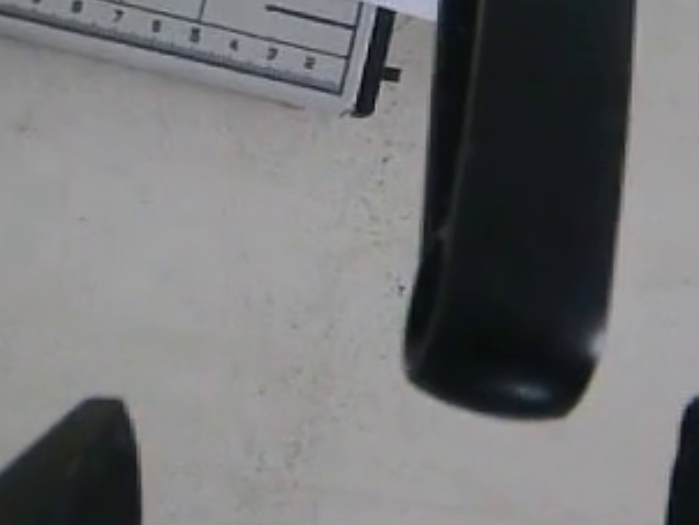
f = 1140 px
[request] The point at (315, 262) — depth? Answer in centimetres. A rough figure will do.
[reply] around 33 cm
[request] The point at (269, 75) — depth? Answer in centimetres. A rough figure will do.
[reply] around 29 cm
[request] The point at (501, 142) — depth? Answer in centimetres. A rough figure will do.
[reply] around 11 cm
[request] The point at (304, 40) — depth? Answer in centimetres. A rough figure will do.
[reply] around 29 cm
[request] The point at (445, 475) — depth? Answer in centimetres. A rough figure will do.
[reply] around 34 cm
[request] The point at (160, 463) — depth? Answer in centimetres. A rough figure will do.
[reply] around 33 cm
